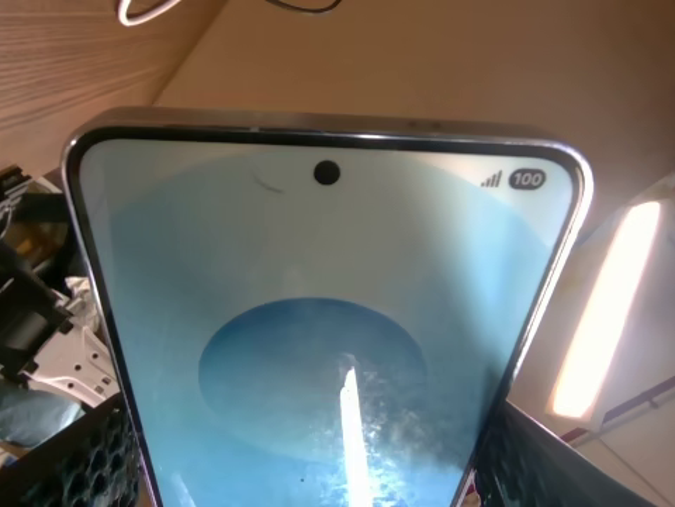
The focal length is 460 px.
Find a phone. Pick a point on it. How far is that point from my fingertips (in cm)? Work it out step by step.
Where the fingertips would meet: at (305, 417), depth: about 9.5 cm
Phone: at (326, 252), depth: about 6.7 cm
Forward = object depth - fingertip depth = 6.7 - 9.5 = -2.8 cm
Right of the fingertips: about 0.3 cm
Down from the fingertips: about -3.4 cm
Distance = sqrt(forward^2 + right^2 + down^2) = sqrt((-2.8)^2 + 0.3^2 + (-3.4)^2) = 4.4 cm
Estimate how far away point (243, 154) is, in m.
0.06
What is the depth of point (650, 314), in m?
2.32
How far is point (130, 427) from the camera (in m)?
0.09
